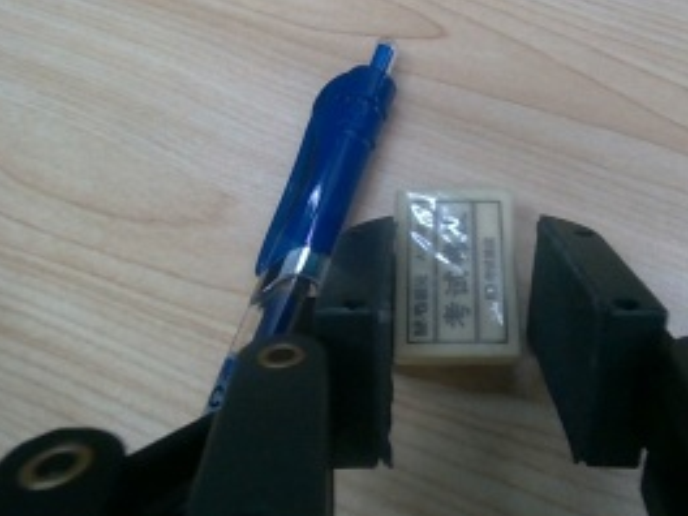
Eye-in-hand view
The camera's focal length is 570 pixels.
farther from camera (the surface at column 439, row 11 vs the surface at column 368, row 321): surface at column 439, row 11
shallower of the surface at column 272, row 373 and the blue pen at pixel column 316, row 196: surface at column 272, row 373
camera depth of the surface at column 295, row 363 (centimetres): 7.0
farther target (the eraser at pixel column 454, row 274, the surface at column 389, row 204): surface at column 389, row 204
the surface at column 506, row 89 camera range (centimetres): 12.7
